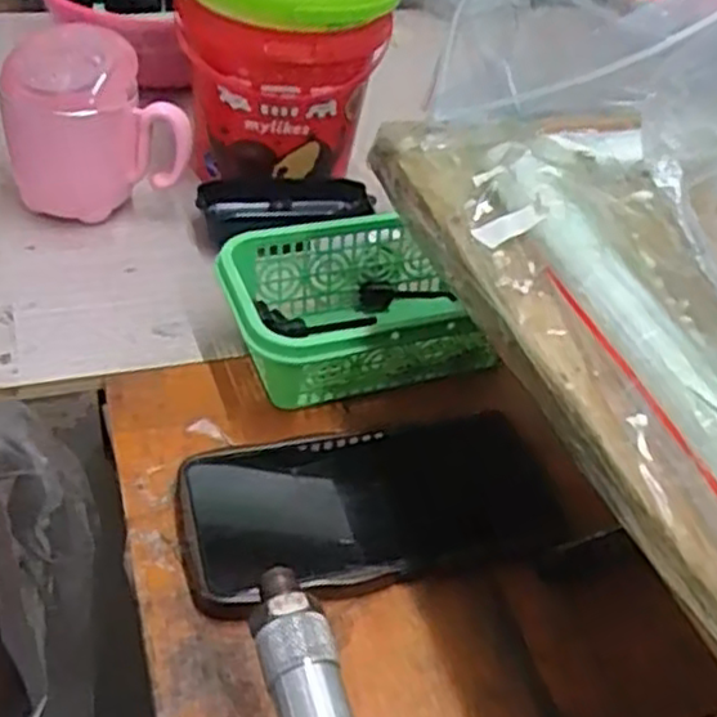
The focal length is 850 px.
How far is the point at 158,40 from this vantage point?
1.995ft

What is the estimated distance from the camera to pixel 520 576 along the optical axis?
1.212 feet

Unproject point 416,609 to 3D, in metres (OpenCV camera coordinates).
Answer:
(0.024, 0.103, 0.355)

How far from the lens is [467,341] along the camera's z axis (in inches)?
17.19

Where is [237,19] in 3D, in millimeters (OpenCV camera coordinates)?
(-69, -193, 473)

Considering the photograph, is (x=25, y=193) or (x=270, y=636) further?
(x=25, y=193)

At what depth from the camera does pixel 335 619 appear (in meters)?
0.349

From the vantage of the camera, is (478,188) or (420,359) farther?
(420,359)

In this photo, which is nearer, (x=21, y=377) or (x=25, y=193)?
(x=21, y=377)

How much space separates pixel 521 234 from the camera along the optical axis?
0.312 meters

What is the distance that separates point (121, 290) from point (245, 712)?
256 millimetres

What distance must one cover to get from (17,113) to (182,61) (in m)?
0.190

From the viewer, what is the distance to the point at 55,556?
620 millimetres

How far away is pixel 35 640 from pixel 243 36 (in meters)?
0.424

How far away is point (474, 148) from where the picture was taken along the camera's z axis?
0.356m

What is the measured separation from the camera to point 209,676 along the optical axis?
1.074 ft

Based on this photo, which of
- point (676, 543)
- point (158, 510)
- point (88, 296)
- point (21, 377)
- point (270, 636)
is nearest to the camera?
point (676, 543)

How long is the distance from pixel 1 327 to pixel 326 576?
23.2 centimetres

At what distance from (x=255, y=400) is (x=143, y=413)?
0.056 meters

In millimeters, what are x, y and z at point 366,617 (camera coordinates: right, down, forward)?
(3, 105, 351)

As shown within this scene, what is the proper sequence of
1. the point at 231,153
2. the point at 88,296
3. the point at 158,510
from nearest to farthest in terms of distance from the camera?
the point at 158,510 < the point at 88,296 < the point at 231,153

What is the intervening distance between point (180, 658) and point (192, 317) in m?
0.201
